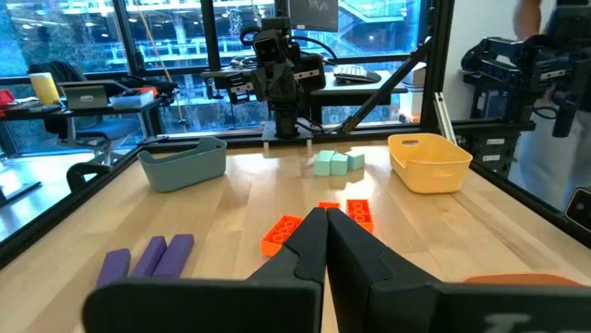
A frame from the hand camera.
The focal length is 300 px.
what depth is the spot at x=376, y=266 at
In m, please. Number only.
0.063
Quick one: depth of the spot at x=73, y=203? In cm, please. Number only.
49.5
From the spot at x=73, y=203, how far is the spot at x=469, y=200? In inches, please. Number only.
25.7
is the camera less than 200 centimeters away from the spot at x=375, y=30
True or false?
false
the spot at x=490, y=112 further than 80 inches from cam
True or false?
true
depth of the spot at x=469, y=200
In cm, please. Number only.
47.6
